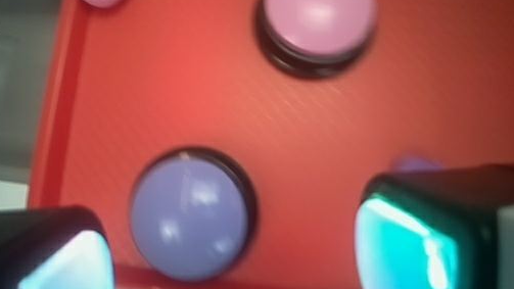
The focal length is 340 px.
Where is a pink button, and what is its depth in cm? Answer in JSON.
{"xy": [319, 1], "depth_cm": 21.8}
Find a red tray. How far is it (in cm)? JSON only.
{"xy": [466, 78], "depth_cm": 23.9}
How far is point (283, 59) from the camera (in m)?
0.234
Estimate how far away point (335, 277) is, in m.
0.217
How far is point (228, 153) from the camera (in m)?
0.236
